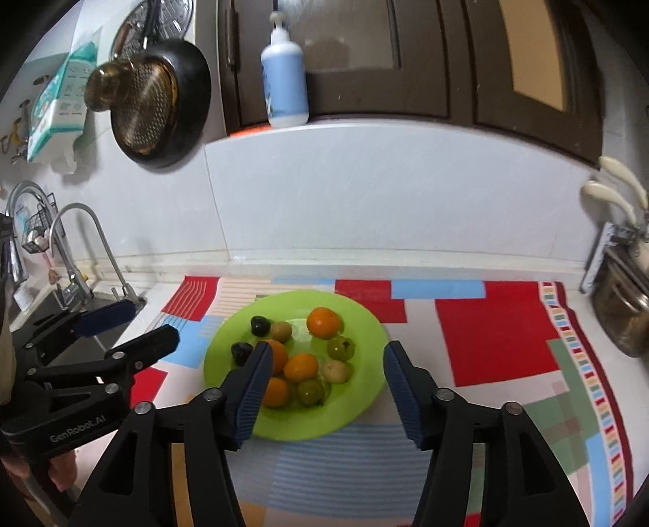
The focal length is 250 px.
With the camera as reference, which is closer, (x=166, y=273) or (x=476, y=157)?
(x=476, y=157)

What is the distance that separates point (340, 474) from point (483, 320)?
27.5cm

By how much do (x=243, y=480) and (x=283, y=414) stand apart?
0.271 feet

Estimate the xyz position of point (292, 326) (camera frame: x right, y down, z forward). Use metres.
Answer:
(-0.047, 0.063, 0.324)

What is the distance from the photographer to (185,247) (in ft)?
1.36

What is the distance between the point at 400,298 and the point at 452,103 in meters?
0.32

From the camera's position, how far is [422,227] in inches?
13.45

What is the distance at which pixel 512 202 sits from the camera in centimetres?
29.0

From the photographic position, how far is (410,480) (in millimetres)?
158

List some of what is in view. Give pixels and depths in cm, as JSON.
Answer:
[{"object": "green plate", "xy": [365, 324], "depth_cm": 30.4}]

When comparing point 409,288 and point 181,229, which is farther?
point 181,229

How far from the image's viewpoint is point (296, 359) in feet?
0.81

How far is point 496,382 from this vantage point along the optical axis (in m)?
0.23

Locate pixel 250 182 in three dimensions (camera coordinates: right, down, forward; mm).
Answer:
(-112, -140, 332)

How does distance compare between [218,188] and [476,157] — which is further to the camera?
[218,188]

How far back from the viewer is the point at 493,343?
272 mm

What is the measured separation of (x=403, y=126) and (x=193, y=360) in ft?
1.34

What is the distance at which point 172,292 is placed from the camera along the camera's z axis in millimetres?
422
